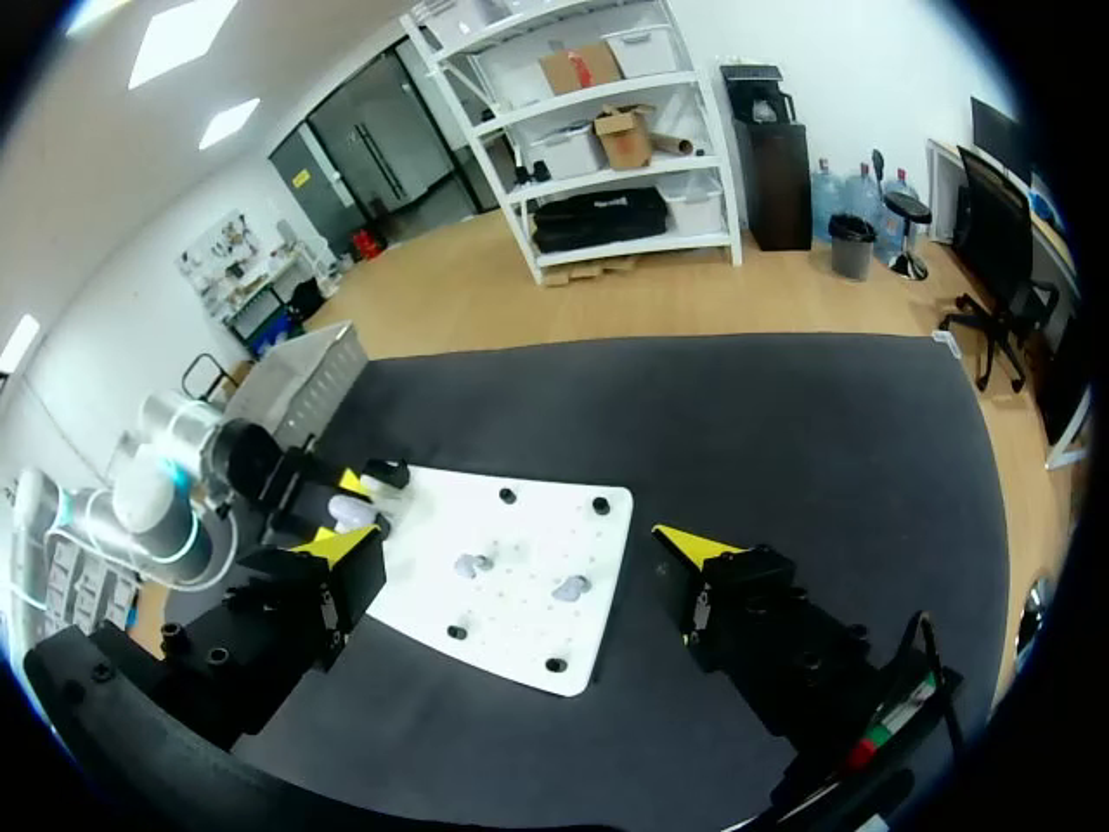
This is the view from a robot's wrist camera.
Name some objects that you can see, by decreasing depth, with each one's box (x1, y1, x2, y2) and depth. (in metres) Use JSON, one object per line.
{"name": "black bag", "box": [288, 279, 324, 324], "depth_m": 3.731}
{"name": "black bag", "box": [534, 187, 667, 253], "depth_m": 1.816}
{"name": "white metal shelf", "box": [535, 231, 731, 269], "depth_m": 1.685}
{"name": "white plastic storage box", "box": [657, 173, 724, 236], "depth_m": 1.485}
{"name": "white plastic storage box", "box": [532, 121, 606, 179], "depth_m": 1.404}
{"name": "white metal shelf", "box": [508, 153, 719, 205], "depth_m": 1.322}
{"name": "cardboard box", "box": [594, 106, 653, 170], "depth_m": 1.220}
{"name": "black cabinet", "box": [733, 120, 813, 251], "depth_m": 1.206}
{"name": "white plastic storage box", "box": [225, 322, 367, 449], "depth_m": 0.520}
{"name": "white perforated board", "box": [369, 466, 632, 697], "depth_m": 0.258}
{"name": "gray plastic part", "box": [553, 575, 591, 603], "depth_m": 0.204}

